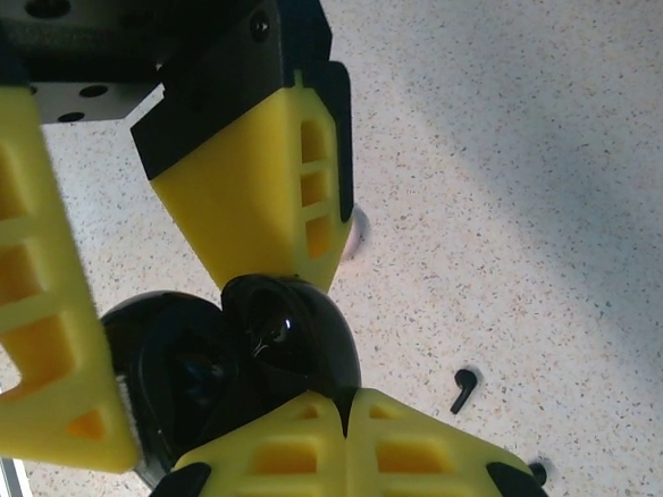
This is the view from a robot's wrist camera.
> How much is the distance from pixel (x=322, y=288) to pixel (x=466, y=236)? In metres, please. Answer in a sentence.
The vector from pixel (x=322, y=288) to pixel (x=466, y=236) has a length of 0.275 m.
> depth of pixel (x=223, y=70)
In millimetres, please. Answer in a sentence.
In camera coordinates, pixel (x=223, y=70) has a depth of 100 mm.
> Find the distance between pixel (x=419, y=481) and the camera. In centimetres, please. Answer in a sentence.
The camera sees pixel (x=419, y=481) at a depth of 5.8 cm.
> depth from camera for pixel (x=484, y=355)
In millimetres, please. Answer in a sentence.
Pixel (x=484, y=355) lies at roughly 333 mm from the camera.
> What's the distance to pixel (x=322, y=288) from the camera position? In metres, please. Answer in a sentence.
From the lens, pixel (x=322, y=288) is about 0.113 m away.
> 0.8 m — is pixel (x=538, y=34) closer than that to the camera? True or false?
true
